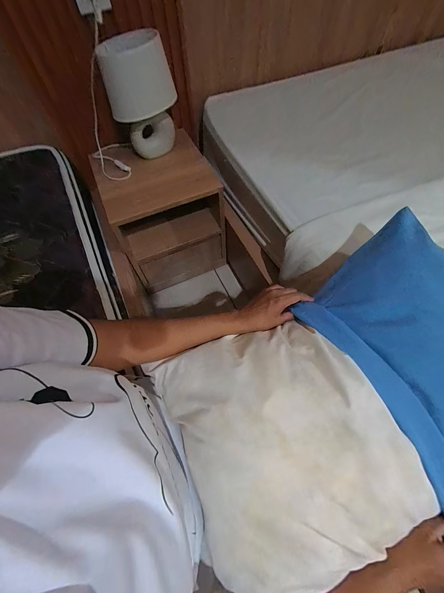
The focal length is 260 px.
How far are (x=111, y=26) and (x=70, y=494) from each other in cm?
109.7

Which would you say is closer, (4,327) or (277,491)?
(4,327)

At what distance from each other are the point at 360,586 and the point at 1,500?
0.402 m

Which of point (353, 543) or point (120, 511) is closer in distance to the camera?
point (120, 511)

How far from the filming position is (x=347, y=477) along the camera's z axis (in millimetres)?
308

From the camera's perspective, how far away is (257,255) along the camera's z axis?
1121mm

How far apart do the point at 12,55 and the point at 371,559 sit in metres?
1.386

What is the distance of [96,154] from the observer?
38.11 inches

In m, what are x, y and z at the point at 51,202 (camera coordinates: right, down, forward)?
(-0.534, -0.293, 0.804)

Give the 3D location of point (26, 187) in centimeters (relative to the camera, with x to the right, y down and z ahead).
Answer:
(-62.5, -34.8, 82.1)

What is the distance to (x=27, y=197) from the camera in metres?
0.808

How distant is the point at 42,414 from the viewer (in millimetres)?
194

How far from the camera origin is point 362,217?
0.648 m

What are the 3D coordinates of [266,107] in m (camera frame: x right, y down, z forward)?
(0.190, -0.804, 1.091)

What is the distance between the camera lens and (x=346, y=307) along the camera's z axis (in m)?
0.449

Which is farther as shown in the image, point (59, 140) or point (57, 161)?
point (59, 140)

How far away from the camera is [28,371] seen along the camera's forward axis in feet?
0.716

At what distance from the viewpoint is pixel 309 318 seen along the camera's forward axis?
1.526ft

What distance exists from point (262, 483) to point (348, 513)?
104mm

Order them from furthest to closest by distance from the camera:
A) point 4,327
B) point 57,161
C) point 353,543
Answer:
point 57,161
point 353,543
point 4,327

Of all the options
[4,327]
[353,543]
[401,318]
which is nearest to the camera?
[4,327]

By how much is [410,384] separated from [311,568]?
0.269m

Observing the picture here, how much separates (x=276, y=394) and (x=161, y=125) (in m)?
0.938
